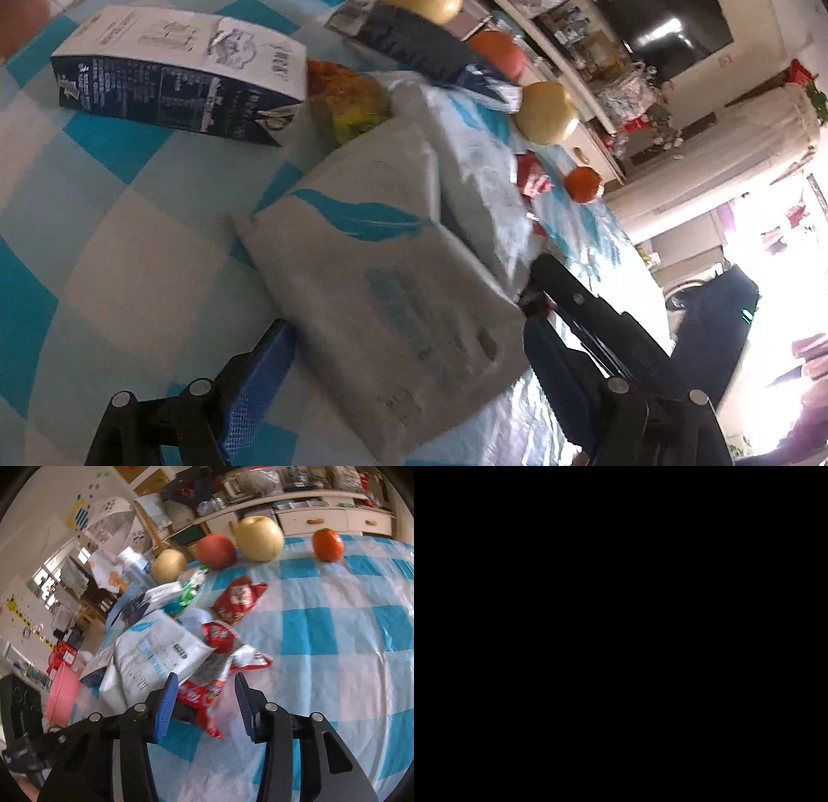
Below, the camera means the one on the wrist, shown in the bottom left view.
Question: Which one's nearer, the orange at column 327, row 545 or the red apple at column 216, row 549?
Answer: the orange

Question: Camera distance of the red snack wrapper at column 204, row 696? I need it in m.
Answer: 0.106 m

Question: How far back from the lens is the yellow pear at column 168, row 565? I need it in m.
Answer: 0.290 m

